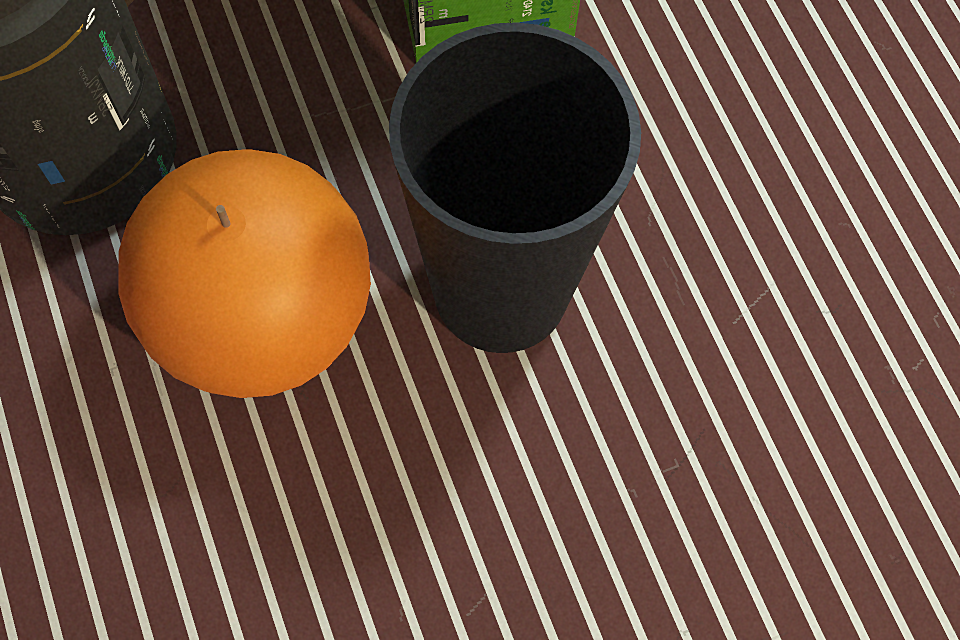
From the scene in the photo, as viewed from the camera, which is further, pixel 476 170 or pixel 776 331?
pixel 776 331

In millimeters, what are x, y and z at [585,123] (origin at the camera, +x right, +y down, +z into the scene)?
(32, -59, 369)

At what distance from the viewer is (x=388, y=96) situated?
0.47 meters

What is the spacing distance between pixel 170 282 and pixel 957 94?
30.8 centimetres

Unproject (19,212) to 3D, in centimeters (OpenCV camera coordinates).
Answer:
(-16.1, -3.8, 42.9)

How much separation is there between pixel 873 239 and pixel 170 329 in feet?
0.83

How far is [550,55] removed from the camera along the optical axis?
355mm

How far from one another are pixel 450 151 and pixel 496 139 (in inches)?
0.65

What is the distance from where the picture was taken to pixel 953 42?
0.48 metres

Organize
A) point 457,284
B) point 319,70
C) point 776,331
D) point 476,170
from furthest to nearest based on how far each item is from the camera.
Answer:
1. point 319,70
2. point 776,331
3. point 476,170
4. point 457,284

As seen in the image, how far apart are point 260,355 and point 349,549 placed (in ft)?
0.25

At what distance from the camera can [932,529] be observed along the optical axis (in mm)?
414

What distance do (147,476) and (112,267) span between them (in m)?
0.08

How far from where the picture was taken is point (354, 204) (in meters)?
0.45

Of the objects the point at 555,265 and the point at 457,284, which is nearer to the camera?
the point at 555,265

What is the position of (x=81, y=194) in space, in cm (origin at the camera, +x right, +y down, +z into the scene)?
(-13.5, -4.3, 41.7)

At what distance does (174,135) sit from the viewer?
1.486 feet

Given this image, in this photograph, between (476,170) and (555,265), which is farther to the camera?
(476,170)

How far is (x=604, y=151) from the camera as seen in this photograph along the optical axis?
365 millimetres

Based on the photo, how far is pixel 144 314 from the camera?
0.38 meters

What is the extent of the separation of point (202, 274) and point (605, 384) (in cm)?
14.7

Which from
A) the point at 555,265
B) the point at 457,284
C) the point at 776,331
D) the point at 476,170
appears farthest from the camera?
the point at 776,331

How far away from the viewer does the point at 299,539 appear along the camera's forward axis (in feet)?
1.34
